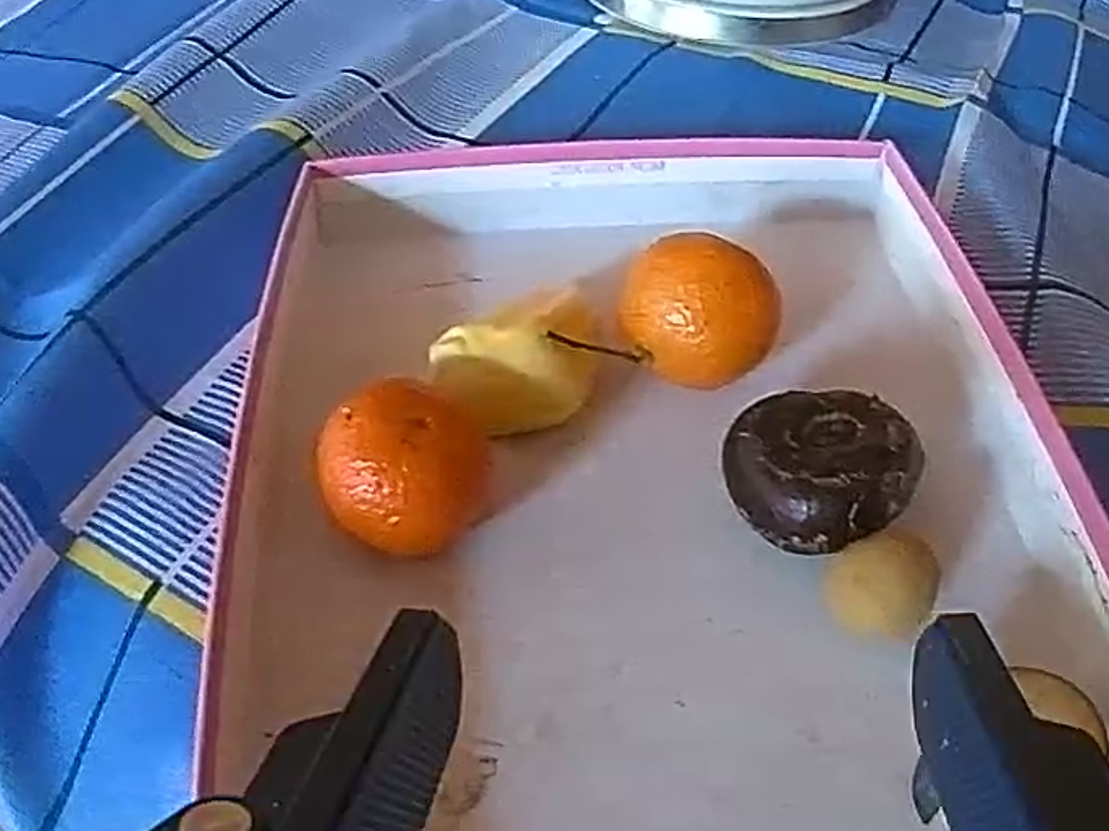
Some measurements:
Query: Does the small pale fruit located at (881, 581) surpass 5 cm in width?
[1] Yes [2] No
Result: [2]
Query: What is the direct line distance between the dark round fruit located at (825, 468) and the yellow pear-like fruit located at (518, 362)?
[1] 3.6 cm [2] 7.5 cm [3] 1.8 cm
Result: [2]
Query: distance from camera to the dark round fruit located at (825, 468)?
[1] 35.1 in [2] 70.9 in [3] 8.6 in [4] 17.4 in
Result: [3]
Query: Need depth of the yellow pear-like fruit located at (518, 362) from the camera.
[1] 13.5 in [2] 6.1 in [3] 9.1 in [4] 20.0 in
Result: [3]
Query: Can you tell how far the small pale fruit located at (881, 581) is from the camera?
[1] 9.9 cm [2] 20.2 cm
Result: [2]
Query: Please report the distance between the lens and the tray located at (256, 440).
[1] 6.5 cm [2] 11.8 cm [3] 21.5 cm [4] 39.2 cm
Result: [3]
